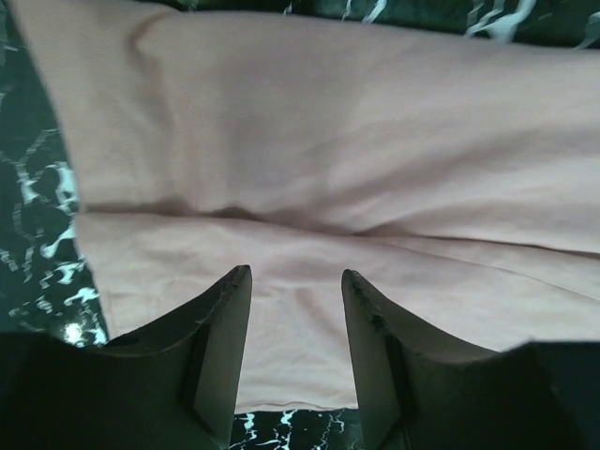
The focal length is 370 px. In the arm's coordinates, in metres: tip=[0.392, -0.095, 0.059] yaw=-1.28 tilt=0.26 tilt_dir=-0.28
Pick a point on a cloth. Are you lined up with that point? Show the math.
Cloth: at (298, 149)
Spot straight below the gripper: (287, 222)
Gap right in the picture ≈ 0.006 m
Gap up in the picture ≈ 0.036 m
Picture right, in the arm's axes = (cos(yaw), sin(yaw)) = (cos(-1.28), sin(-1.28)) = (0.287, -0.958)
Picture up, in the arm's axes = (-sin(yaw), cos(yaw)) = (0.958, 0.287)
Move = gap right × picture right + gap up × picture up = 0.006 × (0.287, -0.958) + 0.036 × (0.958, 0.287) = (0.036, 0.005) m
New position = tip + move = (0.392, -0.095) + (0.036, 0.005) = (0.428, -0.090) m
Length of the move = √(0.036² + 0.005²) = 0.036 m
Lined up (within 0.02 m)? 0.036 ≥ 0.02, so no
